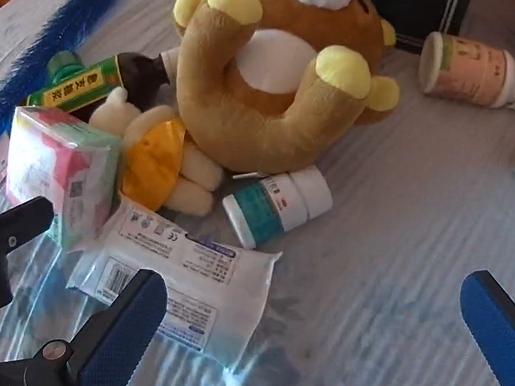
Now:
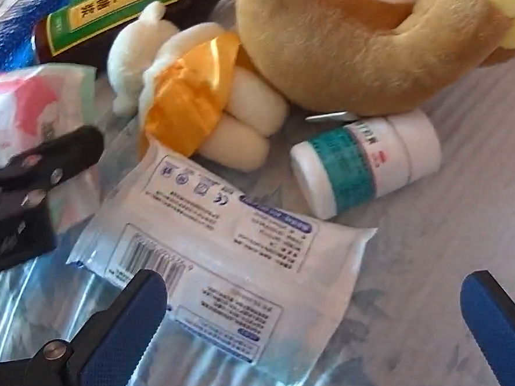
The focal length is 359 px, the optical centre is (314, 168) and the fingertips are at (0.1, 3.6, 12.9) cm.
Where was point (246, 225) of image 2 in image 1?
[190, 254]
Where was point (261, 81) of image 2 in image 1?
[201, 152]
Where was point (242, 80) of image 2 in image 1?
[189, 152]
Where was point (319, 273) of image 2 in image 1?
[243, 285]
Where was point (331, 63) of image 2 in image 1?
[240, 141]
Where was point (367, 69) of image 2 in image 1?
[265, 143]
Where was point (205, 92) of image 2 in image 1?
[165, 160]
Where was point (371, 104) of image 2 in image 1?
[272, 166]
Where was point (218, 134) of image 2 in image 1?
[177, 190]
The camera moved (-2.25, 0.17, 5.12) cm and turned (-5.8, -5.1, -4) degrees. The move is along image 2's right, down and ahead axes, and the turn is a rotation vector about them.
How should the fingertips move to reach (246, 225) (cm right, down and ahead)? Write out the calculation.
Same point in image 1: (190, 254)
Lens distortion: too large to triangulate
Estimated depth ~ 12.6 cm
Right of the camera = (x - centre x) * depth / focal length = (246 - 314) * 12.6 / 359 = -2.4 cm
Down from the camera = (y - centre y) * depth / focal length = (225 - 168) * 12.6 / 359 = 2.0 cm
Offset = (right, down, depth) - fingertips = (-2.4, 2.0, 12.6) - (0.1, 3.6, 12.9) = (-2.5, -1.6, -0.3) cm
Between the fingers? maybe
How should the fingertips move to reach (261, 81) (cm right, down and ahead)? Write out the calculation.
Same point in image 1: (201, 152)
Lens distortion: small
Without the rotation = (201, 152) rotated by (5.8, 5.1, 4) degrees = (237, 109)
Disparity in y = 109 - 81 = 28 px
Pixels from centre = 109 - 168 = -59 px
Depth = (focal length * move down - pixels from centre * move ahead) / disparity = (359 * 0.17 - (-59) * 5.12) / 28 = (61.03 - (-302.08)) / 28 = 363.11 / 28 = 13.0 cm
Right of the camera ~ -2.0 cm
Down from the camera ~ -3.3 cm
Offset = (right, down, depth) - fingertips = (-2.0, -3.3, 13.0) - (0.1, 3.6, 12.9) = (-2.1, -6.9, 0.1) cm
Between the fingers? no
